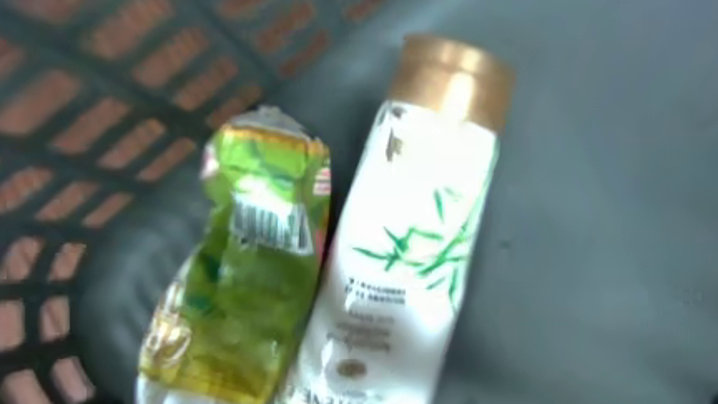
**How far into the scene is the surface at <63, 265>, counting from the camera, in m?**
The surface at <63, 265> sits about 0.241 metres away.

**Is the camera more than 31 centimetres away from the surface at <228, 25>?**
No.

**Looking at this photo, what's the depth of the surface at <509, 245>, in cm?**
That's 23.5 centimetres.

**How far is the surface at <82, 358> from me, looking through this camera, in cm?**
I'd estimate 24.5 centimetres.

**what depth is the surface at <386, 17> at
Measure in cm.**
Roughly 24.5 centimetres from the viewpoint.

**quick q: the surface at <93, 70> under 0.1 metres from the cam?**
No.

